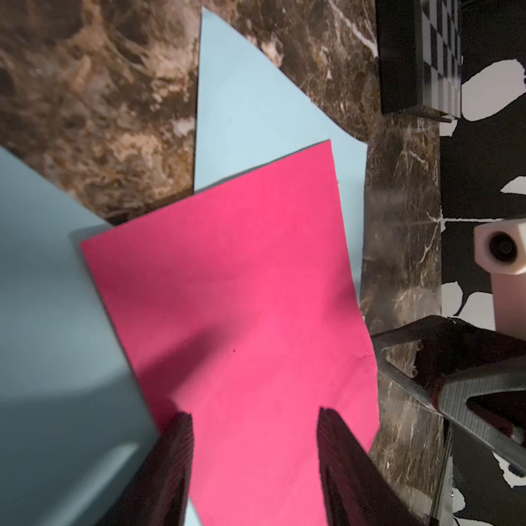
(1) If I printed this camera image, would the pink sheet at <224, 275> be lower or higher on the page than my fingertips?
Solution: higher
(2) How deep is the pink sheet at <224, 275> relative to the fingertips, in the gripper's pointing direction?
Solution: 1.3 inches
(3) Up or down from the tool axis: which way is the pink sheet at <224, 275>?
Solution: up
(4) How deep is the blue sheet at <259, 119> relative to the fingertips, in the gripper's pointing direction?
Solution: 2.9 inches
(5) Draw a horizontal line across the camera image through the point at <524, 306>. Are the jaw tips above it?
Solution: no
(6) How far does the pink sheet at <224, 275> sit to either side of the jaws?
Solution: left 0.4 inches
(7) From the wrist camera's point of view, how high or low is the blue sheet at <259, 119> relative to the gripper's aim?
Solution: up 3.1 inches
